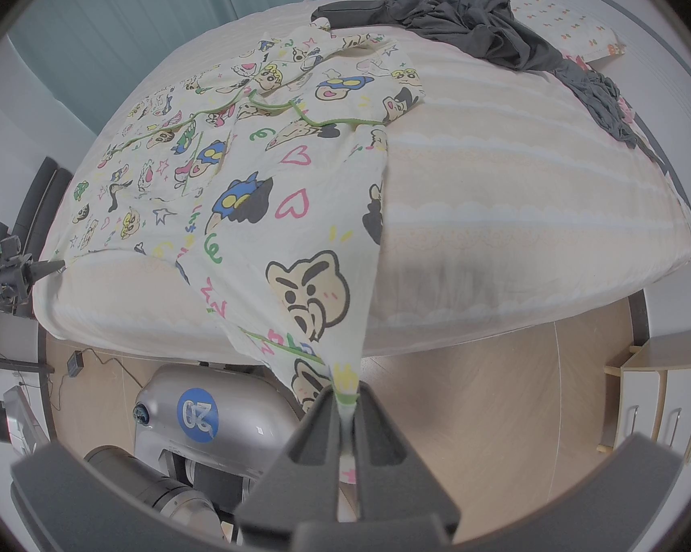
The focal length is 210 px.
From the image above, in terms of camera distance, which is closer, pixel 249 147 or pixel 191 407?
pixel 249 147

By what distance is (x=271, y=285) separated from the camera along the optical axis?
10.5 cm

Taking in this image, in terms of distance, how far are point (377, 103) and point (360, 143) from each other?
5.9 centimetres

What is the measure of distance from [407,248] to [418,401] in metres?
0.490

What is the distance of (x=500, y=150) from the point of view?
153 millimetres

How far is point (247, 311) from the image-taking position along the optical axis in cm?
11.1

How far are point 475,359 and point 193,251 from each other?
0.617m

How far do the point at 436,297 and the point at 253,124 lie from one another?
0.229 m

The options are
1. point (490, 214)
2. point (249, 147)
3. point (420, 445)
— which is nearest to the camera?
point (490, 214)

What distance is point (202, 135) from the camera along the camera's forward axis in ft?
0.613

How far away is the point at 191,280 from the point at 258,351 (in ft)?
0.223

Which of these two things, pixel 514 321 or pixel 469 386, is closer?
pixel 514 321

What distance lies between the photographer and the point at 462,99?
0.586ft

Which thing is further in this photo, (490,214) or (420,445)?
(420,445)

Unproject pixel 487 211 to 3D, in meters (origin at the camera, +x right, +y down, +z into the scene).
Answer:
(0.109, -0.050, 0.139)

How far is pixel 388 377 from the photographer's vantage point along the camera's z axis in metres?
0.490

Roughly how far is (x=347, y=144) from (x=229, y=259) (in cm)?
12.2

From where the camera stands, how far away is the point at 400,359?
500 millimetres

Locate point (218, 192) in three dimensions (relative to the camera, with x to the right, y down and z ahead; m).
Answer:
(-0.100, -0.066, 0.142)

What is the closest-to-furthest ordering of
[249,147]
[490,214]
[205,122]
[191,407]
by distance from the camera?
[490,214], [249,147], [205,122], [191,407]

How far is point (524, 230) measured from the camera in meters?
0.135

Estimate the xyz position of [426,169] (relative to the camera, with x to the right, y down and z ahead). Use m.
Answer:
(0.065, -0.085, 0.150)

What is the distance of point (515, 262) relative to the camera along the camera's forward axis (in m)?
0.133
